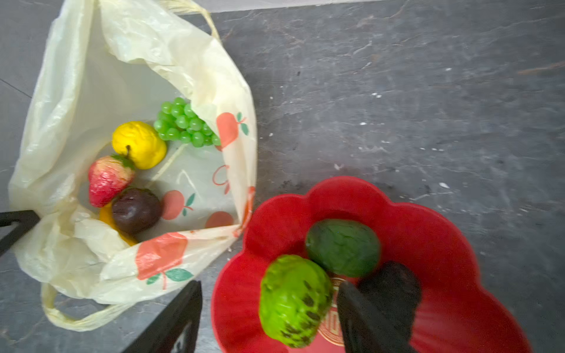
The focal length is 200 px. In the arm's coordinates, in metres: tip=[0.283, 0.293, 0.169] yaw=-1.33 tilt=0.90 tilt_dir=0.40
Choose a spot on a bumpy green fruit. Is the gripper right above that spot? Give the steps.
Bumpy green fruit: at (295, 301)
Spot straight below the gripper: (288, 279)
Offset right in the picture ≈ 0.006 m
Offset up in the picture ≈ -0.015 m
Picture right, in the arm's axes = (cos(yaw), sin(yaw)) = (cos(-1.33), sin(-1.33)) = (0.238, -0.971)
Picture up, in the arm's axes = (-sin(yaw), cos(yaw)) = (0.971, 0.238)
Move = offset right × picture right + offset up × picture up = 0.006 × (0.238, -0.971) + (-0.015) × (0.971, 0.238) = (-0.013, -0.009) m
Target = tip + move = (0.283, 0.293) + (-0.013, -0.009) = (0.270, 0.284) m
Distance to move = √((-0.013)² + (-0.009)²) = 0.016 m
Lined up (within 0.02 m)? 0.016 < 0.02, so yes
